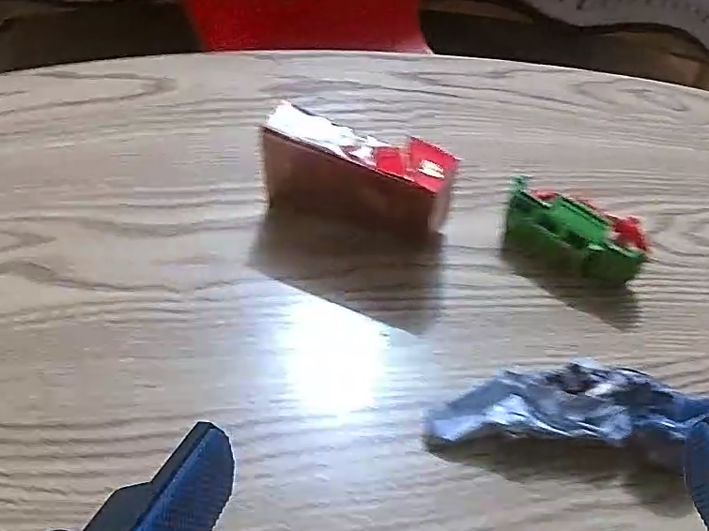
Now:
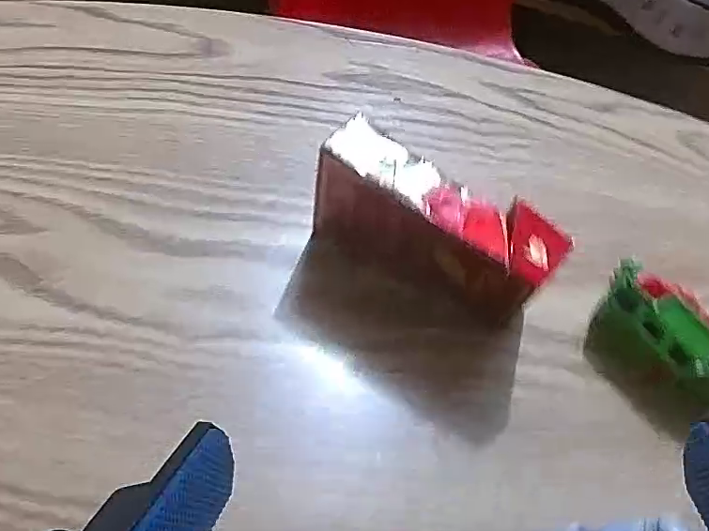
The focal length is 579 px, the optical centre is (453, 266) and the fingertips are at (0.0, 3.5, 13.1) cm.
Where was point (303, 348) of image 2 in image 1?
[272, 283]
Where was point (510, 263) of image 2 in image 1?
[412, 179]
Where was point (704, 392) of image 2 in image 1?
[607, 272]
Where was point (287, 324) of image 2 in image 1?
[258, 268]
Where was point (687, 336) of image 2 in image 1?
[579, 224]
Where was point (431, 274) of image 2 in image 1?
[361, 210]
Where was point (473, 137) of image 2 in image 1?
[388, 115]
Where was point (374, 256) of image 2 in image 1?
[316, 207]
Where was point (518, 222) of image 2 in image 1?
[415, 151]
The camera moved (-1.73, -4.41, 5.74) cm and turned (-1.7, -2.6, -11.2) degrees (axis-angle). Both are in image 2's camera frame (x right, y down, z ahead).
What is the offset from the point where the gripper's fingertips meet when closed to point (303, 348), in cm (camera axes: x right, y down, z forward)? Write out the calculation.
Match in image 1: (272, 283)
Lens distortion: small
Corrected for the turn = (272, 283) rotated by (1.7, 2.6, 11.2) degrees = (302, 233)
Shift in y = 233 - 348 = -115 px
Pixels from centre = 233 - 266 = -33 px
Depth = (focal length * move down - pixels from centre * move ahead) / shift = (579 * (-4.41) - (-33) * 5.74) / (-115) = (-2553.39 - (-189.42)) / (-115) = -2363.97 / (-115) = 20.6 cm
Right of the camera: about -5.5 cm
Down from the camera: about 3.0 cm
Offset = (right, down, depth) - fingertips = (-5.5, 3.0, 20.6) - (0.0, 3.5, 13.1) = (-5.5, -0.5, 7.5) cm
Is that point where the fingertips would close? no
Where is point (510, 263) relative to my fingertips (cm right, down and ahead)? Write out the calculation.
Match in image 1: (412, 179)
Lens distortion: small
Corrected for the turn = (412, 179) rotated by (1.7, 2.6, 11.2) degrees = (457, 158)
Shift in y = 158 - 263 = -105 px
Pixels from centre = 158 - 266 = -108 px
Depth = (focal length * move down - pixels from centre * move ahead) / shift = (579 * (-4.41) - (-108) * 5.74) / (-105) = (-2553.39 - (-619.92)) / (-105) = -1933.47 / (-105) = 18.4 cm
Right of the camera = (x - centre x) * depth / focal length = (510 - 453) * 18.4 / 579 = 1.8 cm
Down from the camera = (y - centre y) * depth / focal length = (263 - 266) * 18.4 / 579 = -0.1 cm
Offset = (right, down, depth) - fingertips = (1.8, -0.1, 18.4) - (0.0, 3.5, 13.1) = (1.8, -3.6, 5.3) cm
Is that point where the fingertips would close? no
